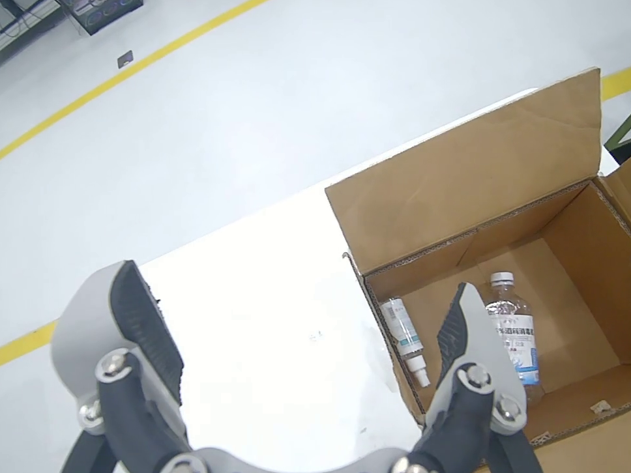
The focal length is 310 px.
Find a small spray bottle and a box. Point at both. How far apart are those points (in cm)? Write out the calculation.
Small spray bottle: pixel (394, 311), depth ~ 47.8 cm
Box: pixel (620, 264), depth ~ 35.8 cm
Difference across the image ~ 25.8 cm
Depth difference = 47.8 - 35.8 = 12.0 cm
Distance = sqrt(difference across the image**2 + depth difference**2) = sqrt(25.8**2 + 12.0**2) = 28.5 cm
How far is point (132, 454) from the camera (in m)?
0.066
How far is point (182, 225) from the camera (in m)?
1.449
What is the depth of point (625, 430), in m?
0.273
